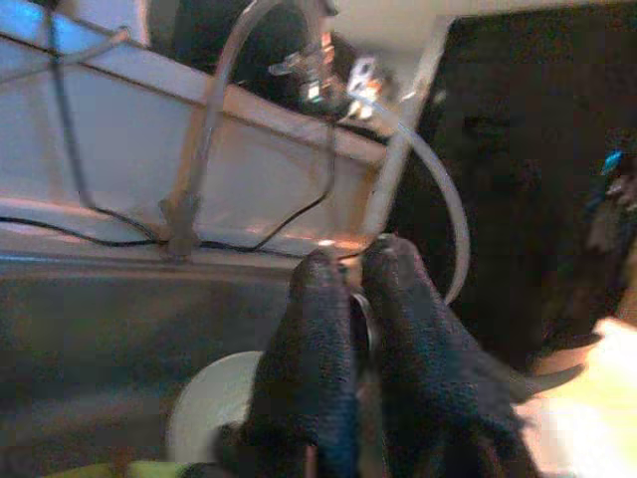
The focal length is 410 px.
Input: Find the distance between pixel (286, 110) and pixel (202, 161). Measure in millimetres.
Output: 149 mm.
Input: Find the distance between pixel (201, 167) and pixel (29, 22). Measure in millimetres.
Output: 210 mm.
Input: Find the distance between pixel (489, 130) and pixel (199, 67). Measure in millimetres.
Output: 398 mm.
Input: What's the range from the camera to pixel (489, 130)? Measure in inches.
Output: 21.0 in.
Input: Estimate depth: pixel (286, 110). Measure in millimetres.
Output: 567 mm.
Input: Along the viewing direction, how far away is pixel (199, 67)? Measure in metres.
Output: 0.535 m.
